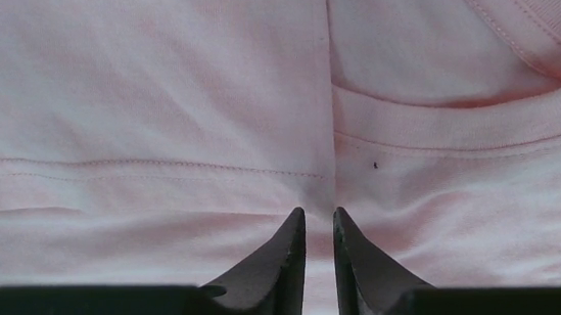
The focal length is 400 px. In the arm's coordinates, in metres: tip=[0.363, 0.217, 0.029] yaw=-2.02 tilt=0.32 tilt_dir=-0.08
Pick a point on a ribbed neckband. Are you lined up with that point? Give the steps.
Ribbed neckband: at (491, 10)
Where the gripper would land: (320, 216)
Offset right in the image: about 0.048 m
Offset up in the image: about 0.074 m
Image right, in the arm's axes = (cos(yaw), sin(yaw)) = (cos(-2.02), sin(-2.02)) = (-0.434, -0.901)
Image up, in the arm's axes = (-sin(yaw), cos(yaw)) = (0.901, -0.434)
Move = offset right * image right + offset up * image up = 0.048 * (-0.434, -0.901) + 0.074 * (0.901, -0.434) = (0.046, -0.075) m
Target = tip + move = (0.363, 0.217) + (0.046, -0.075) = (0.409, 0.142) m
Length of the move = sqrt(0.046^2 + (-0.075)^2) = 0.088 m
Lined up (within 0.02 m)? 0.088 >= 0.02, so no
